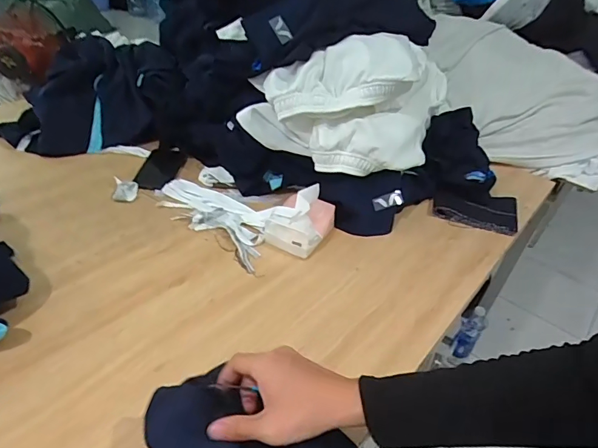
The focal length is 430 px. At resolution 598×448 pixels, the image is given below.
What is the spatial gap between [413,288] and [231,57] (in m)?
0.579

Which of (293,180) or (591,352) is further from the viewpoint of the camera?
(293,180)

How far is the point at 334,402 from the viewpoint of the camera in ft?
1.357

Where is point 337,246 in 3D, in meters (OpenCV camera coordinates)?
(0.071, 0.042, 0.792)

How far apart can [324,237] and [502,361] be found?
0.409 m

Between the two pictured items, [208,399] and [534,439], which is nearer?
[534,439]

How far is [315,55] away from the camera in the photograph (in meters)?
0.810

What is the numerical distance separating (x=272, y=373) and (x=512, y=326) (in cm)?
167.1

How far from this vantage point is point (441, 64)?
1.158 m

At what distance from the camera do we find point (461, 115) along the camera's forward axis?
1.056 meters

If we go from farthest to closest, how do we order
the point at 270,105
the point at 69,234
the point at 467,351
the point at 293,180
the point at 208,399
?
the point at 467,351, the point at 293,180, the point at 270,105, the point at 69,234, the point at 208,399

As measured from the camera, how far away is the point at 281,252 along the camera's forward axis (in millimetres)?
768

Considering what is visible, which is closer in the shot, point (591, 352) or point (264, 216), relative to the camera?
point (591, 352)

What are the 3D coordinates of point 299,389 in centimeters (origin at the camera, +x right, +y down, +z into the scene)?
(0.0, 16.6, 43.0)

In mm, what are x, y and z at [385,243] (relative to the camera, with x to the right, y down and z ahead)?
(165, 36, 818)

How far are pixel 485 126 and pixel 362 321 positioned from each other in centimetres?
73.9

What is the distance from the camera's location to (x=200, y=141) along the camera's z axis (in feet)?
3.090

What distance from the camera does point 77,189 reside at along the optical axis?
2.838 ft

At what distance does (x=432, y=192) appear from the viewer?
3.064 ft

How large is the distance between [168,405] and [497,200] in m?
0.796

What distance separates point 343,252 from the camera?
0.779 m

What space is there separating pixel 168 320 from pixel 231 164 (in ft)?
1.347

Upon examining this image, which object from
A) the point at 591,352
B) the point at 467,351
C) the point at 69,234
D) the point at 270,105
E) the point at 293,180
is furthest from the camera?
the point at 467,351
